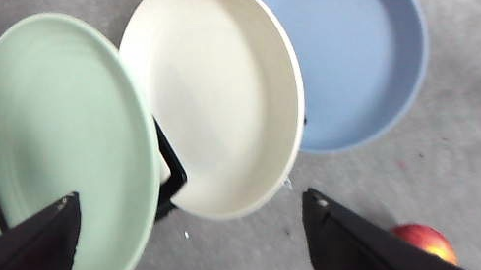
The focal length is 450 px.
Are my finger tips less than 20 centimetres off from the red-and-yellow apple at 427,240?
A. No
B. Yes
A
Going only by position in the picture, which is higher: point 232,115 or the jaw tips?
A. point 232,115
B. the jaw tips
A
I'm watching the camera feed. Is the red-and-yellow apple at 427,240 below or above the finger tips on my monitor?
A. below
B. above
A
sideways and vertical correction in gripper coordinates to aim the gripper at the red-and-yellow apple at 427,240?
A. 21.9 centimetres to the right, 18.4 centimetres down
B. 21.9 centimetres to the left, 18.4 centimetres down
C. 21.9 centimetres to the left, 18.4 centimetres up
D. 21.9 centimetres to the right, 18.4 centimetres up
A
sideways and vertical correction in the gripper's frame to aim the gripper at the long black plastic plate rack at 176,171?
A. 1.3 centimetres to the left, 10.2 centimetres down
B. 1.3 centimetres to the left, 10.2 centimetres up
A
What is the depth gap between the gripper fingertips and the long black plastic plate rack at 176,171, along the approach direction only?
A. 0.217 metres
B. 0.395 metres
A
